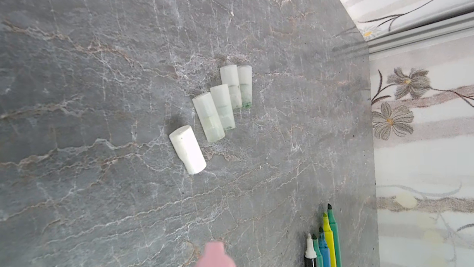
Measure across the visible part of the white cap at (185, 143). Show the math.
Physical size ≈ 3.3 cm
Edges: (178, 128), (199, 171)
Apparent size = √((199 - 178)² + (171 - 128)²) = 48 px
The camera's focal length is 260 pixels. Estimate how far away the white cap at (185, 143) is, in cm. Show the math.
Depth = focal length × physical size / apparent size = 260 × 3.3 / 48 = 17.9 cm
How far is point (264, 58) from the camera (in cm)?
29.5
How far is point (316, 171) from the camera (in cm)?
38.1
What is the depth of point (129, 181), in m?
0.161
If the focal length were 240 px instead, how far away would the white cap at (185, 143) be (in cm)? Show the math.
Depth = focal length × physical size / apparent size = 240 × 3.3 / 48 = 16.5 cm
